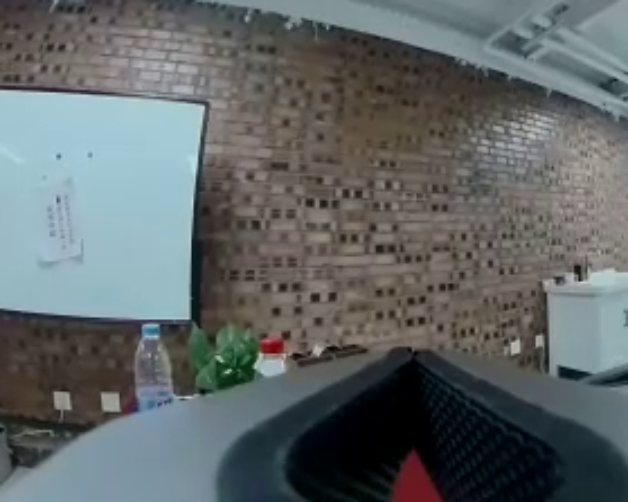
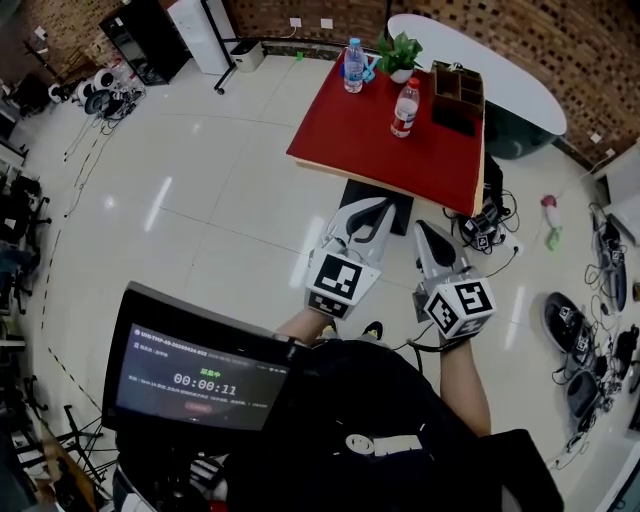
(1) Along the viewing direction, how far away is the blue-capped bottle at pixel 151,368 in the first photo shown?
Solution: 2.0 ft.
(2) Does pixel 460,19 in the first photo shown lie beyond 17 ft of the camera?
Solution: No.
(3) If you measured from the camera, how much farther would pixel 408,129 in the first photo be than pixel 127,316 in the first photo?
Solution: 1.9 ft.
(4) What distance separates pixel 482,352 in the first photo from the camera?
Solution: 6.6 ft.
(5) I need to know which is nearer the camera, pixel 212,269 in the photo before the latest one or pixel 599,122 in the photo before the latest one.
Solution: Pixel 212,269 in the photo before the latest one.
